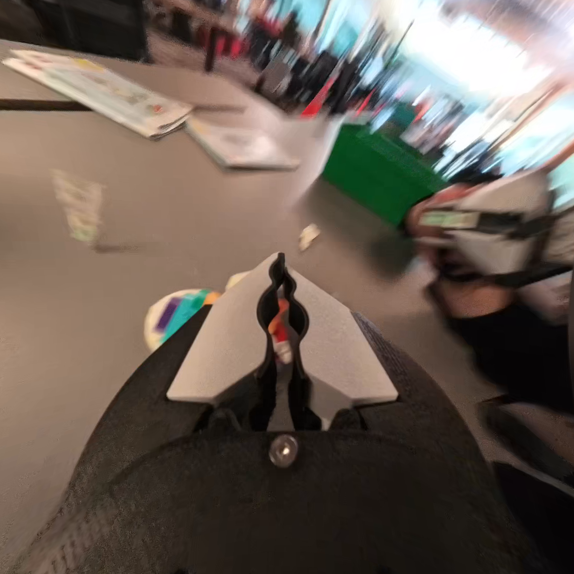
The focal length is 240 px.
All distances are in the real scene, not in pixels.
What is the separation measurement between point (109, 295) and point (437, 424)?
0.199 metres

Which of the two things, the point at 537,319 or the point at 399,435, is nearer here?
the point at 399,435

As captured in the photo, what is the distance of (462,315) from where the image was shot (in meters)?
0.317

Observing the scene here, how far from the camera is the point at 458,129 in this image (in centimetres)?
437.5

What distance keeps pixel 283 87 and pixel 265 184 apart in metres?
5.333

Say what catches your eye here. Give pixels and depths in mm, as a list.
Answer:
- grey worktop (155, 217): 236 mm
- green bin (379, 183): 457 mm

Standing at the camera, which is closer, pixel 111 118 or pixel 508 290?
pixel 508 290

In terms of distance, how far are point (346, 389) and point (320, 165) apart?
1.851 ft

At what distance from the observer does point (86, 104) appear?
0.299m

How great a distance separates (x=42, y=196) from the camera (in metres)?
0.198

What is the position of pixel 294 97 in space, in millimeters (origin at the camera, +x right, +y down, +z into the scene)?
(136, -3398, 4308)

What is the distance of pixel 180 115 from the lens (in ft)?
1.264

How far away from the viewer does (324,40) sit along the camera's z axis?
4.573 m

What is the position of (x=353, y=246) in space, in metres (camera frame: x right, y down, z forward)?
(0.101, -0.062, 0.369)

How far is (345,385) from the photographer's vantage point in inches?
2.66

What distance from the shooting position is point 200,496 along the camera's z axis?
4.4cm

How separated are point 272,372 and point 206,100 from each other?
57.3 centimetres

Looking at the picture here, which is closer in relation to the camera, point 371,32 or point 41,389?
point 41,389
